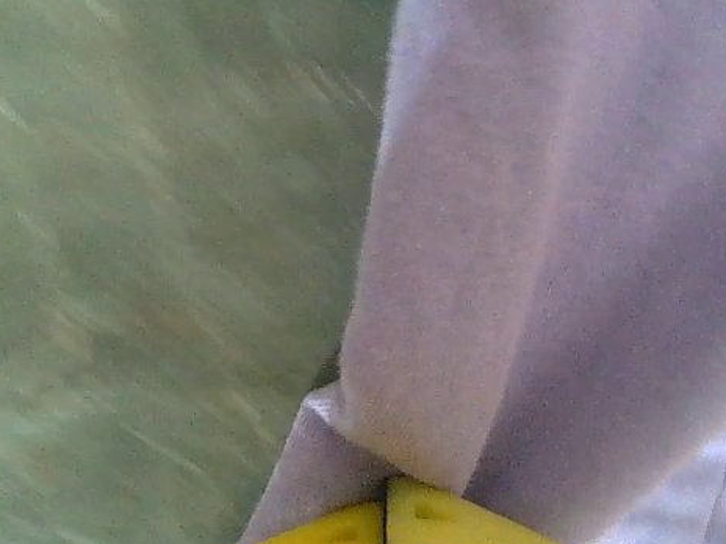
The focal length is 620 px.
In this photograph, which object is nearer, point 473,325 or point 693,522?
point 473,325

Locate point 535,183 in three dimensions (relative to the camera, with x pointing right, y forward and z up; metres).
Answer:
(0.021, 0.076, 0.011)

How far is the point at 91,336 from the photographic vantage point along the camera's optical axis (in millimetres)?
76

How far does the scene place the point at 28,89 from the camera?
6.6cm

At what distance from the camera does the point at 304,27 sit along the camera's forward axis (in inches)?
2.68

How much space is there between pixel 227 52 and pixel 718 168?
0.07 m

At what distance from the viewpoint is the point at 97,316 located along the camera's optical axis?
75mm

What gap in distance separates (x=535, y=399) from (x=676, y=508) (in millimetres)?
39

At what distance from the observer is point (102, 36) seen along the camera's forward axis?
6.5cm

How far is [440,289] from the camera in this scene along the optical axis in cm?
7.7

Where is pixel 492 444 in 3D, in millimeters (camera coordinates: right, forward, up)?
(19, 88, -25)

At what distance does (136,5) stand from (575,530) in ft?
0.30

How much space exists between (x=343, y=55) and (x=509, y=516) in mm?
69

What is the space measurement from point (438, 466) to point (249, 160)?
0.05 m

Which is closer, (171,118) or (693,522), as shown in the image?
(171,118)

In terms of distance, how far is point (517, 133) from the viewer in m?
0.07

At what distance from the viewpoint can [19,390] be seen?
0.08m

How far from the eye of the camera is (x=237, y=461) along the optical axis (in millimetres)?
85

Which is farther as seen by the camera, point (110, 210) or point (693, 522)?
point (693, 522)

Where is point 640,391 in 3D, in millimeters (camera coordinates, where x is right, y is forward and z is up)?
(42, 91, -18)

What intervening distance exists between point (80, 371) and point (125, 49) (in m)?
0.04
